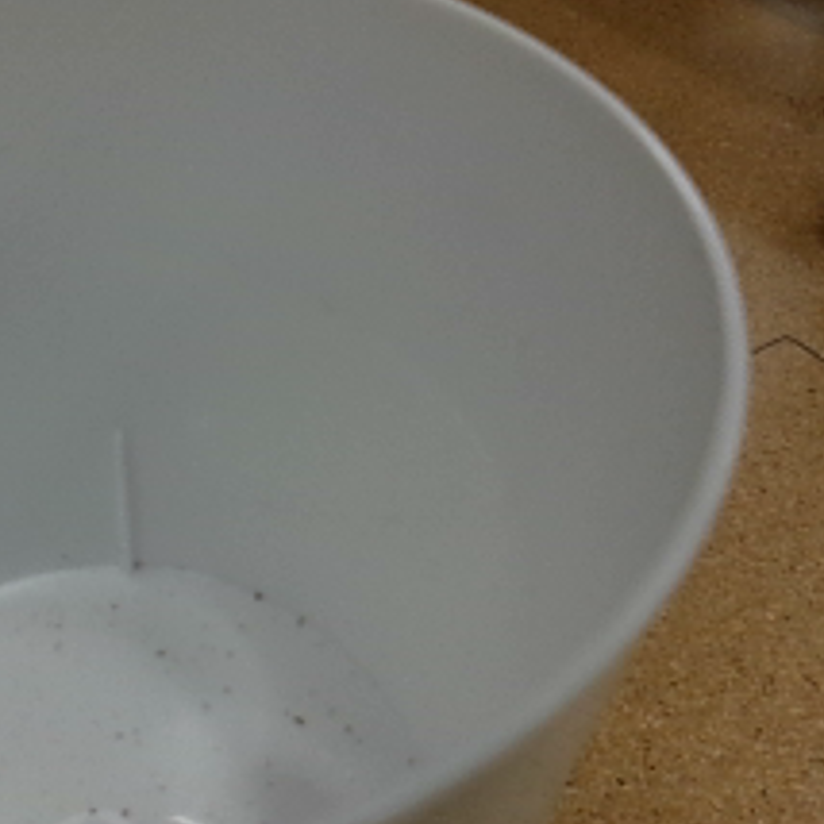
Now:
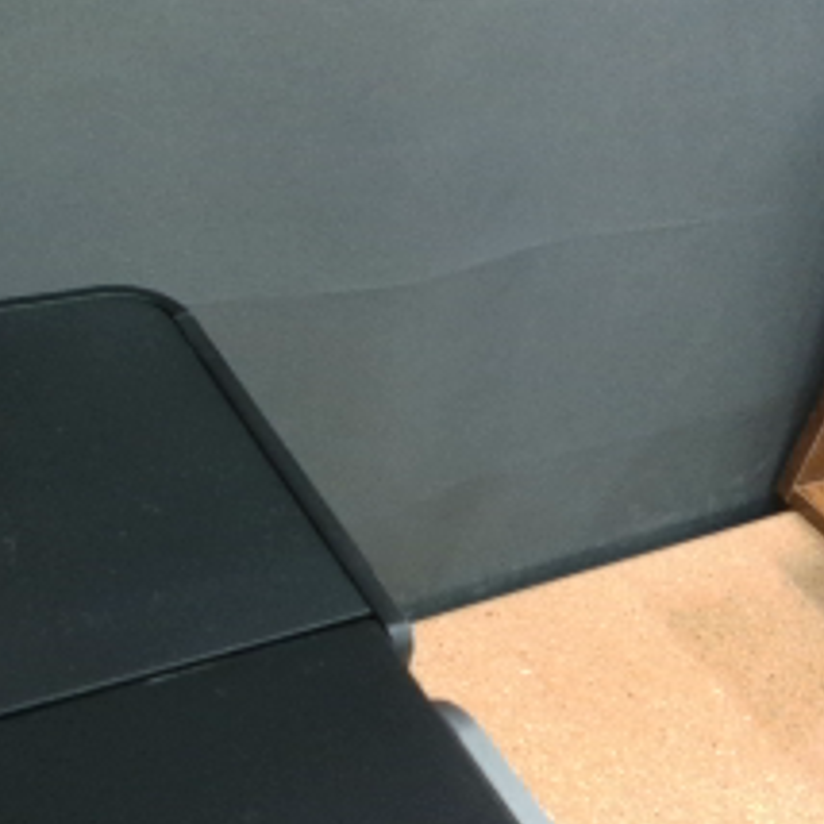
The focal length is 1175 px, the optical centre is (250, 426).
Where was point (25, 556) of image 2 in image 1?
out of view
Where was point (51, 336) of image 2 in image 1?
out of view
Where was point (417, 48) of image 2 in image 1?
out of view
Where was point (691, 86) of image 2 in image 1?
out of view
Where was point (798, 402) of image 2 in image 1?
out of view
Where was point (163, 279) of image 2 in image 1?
out of view
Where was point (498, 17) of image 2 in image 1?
out of view
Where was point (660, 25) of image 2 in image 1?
out of view
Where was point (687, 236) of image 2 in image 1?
out of view
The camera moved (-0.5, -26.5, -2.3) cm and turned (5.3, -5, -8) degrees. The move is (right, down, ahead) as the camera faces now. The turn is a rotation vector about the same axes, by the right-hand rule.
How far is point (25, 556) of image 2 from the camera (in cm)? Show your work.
In image 1: out of view, so can't triangulate
Depth by eye ≈ 22.2 cm
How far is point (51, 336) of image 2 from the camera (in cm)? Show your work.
In image 1: out of view, so can't triangulate
Depth by eye ≈ 28.1 cm
